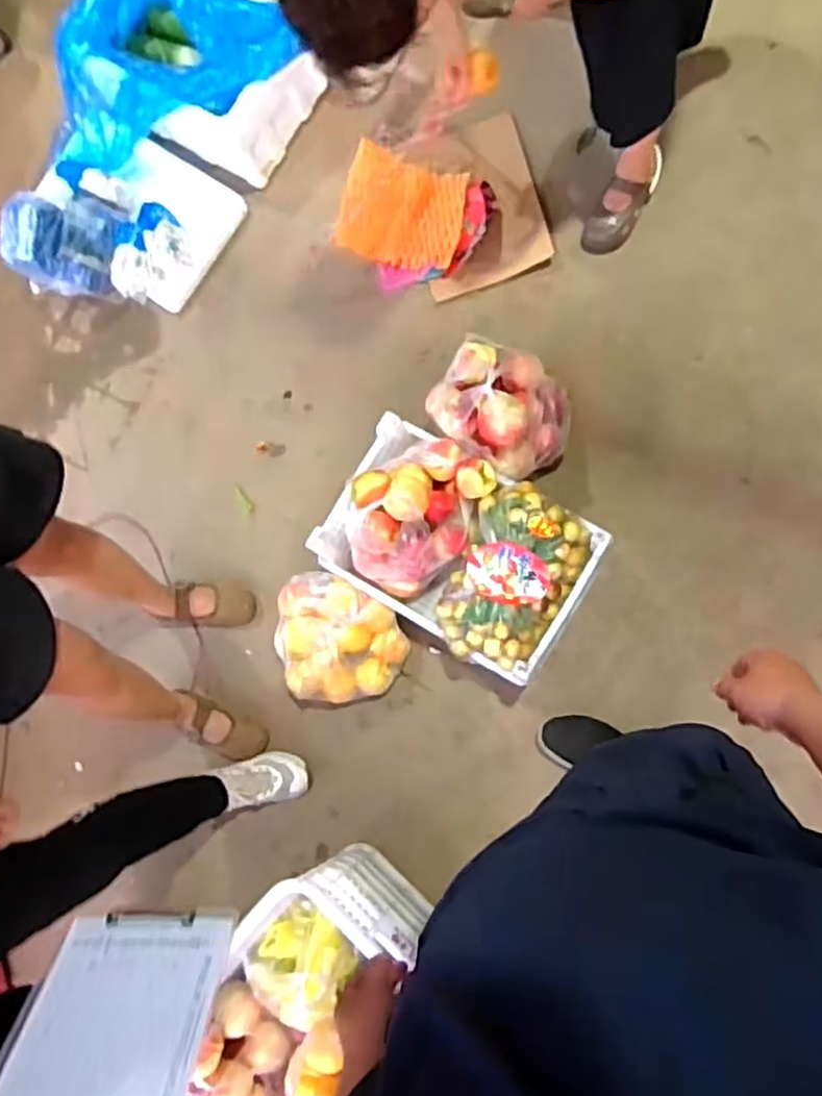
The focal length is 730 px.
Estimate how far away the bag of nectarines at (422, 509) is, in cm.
138.7
